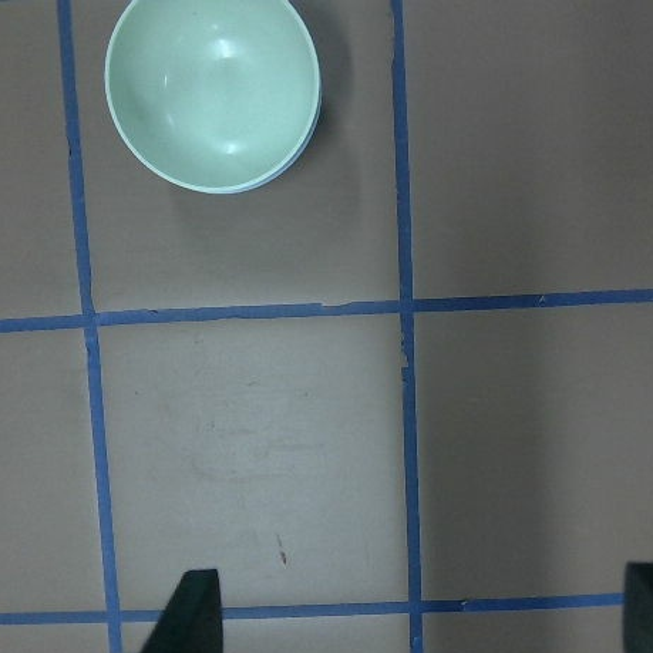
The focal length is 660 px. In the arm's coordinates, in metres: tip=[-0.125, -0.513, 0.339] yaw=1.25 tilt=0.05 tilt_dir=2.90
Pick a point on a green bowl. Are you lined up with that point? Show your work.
Green bowl: pixel (212, 81)
Going straight down, the gripper lands at: (388, 391)
Gap right in the picture ≈ -0.123 m
Gap up in the picture ≈ 0.229 m
Picture right, in the arm's axes = (cos(yaw), sin(yaw)) = (cos(1.25), sin(1.25)) = (0.315, 0.949)
Picture up, in the arm's axes = (-sin(yaw), cos(yaw)) = (-0.949, 0.315)
Move = gap right × picture right + gap up × picture up = -0.123 × (0.315, 0.949) + 0.229 × (-0.949, 0.315) = (-0.256, -0.045) m
New position = tip + move = (-0.125, -0.513) + (-0.256, -0.045) = (-0.381, -0.558) m
Length of the move = √((-0.256)² + (-0.045)²) = 0.260 m
Lined up (within 0.02 m)? 0.260 ≥ 0.02, so no
